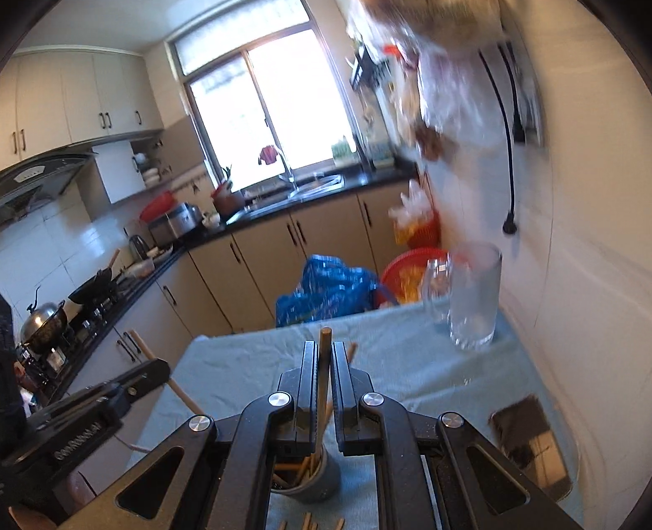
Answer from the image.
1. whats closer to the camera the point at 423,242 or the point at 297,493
Closer: the point at 297,493
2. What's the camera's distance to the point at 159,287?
I'd say 116.0 cm.
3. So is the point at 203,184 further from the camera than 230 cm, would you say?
no
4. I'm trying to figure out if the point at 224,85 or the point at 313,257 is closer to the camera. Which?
The point at 313,257 is in front.
